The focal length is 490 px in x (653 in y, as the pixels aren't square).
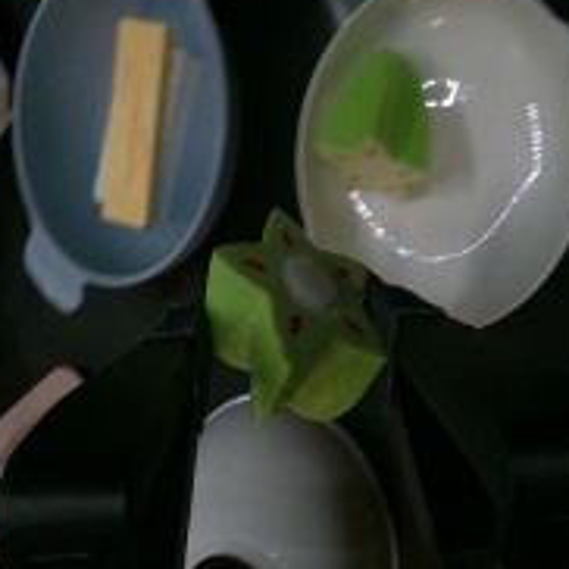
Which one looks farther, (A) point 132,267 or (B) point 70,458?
(A) point 132,267

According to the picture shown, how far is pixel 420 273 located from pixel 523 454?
6.57 inches

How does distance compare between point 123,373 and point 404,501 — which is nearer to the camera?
point 123,373

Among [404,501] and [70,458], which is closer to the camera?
[70,458]

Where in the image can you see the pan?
(504, 201)

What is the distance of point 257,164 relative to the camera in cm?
27.2

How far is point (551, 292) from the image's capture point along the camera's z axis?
0.740 feet

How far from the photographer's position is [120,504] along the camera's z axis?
0.231 ft

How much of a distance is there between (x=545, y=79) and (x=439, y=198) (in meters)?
0.057

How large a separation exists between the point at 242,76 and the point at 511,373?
0.705ft

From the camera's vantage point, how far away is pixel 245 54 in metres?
0.269

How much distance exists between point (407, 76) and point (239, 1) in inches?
4.16

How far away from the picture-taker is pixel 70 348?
1.047ft

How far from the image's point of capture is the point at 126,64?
248 mm

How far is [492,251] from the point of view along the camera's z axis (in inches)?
8.83

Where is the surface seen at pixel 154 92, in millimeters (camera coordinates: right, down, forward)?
(-67, -74, 247)

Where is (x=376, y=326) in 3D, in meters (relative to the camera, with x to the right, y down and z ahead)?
(0.024, 0.008, 0.132)

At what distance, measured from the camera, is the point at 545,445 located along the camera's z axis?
0.075 meters

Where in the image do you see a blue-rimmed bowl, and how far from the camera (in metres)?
(57, 170), 0.269 metres
